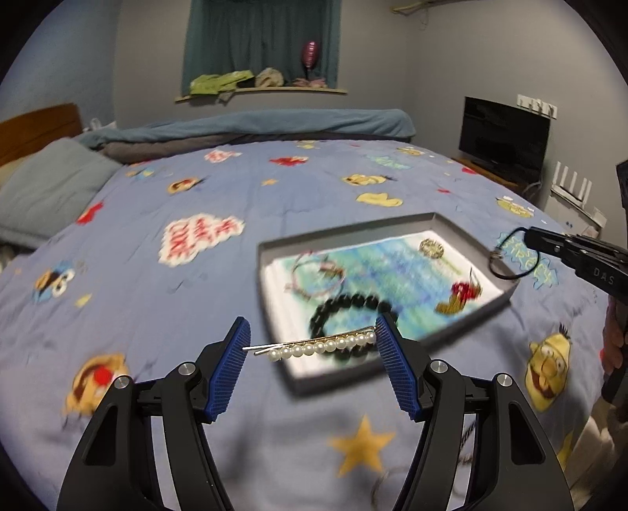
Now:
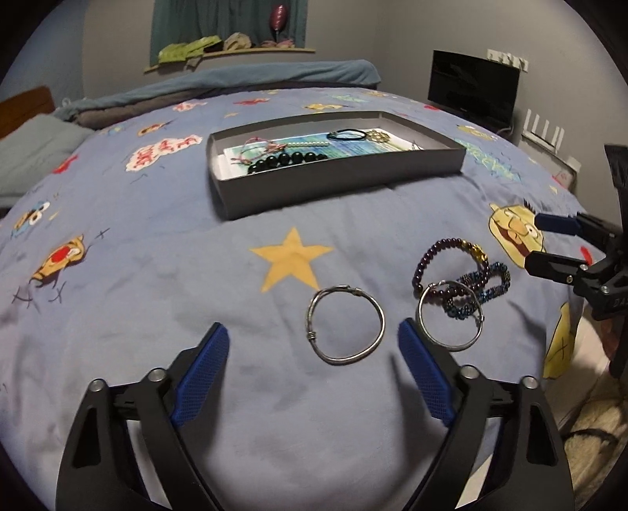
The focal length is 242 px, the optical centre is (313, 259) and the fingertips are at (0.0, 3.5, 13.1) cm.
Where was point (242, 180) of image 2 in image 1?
[319, 375]
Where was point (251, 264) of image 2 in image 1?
[328, 457]
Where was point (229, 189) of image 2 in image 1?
[305, 382]
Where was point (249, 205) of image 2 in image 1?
[320, 386]
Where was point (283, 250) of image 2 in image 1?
[356, 442]
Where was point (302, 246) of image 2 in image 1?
[371, 436]
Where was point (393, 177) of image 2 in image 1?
[453, 332]
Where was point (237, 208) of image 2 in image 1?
[309, 388]
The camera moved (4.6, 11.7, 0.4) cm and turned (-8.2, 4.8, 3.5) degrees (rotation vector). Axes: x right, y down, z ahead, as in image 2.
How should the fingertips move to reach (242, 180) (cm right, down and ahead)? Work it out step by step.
Same point in image 1: (319, 375)
Lens distortion: too large to triangulate
Depth ~ 16.6 cm
Right of the camera ~ -5.3 cm
Down from the camera ~ -5.9 cm
Offset = (right, down, depth) - fingertips = (-5.3, -5.9, 16.6) - (0.0, 3.5, 13.1) = (-5.3, -9.4, 3.5) cm
Would the fingertips close on that exact spot? no
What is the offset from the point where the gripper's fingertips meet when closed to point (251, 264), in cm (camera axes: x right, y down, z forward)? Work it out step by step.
Same point in image 1: (328, 457)
Lens distortion: too large to triangulate
Depth ~ 14.9 cm
Right of the camera = (x - centre x) * depth / focal length = (251 - 313) * 14.9 / 242 = -3.8 cm
Down from the camera = (y - centre y) * depth / focal length = (264 - 259) * 14.9 / 242 = 0.3 cm
Offset = (right, down, depth) - fingertips = (-3.8, 0.3, 14.9) - (0.0, 3.5, 13.1) = (-3.8, -3.2, 1.8) cm
Would the fingertips close on that exact spot? no
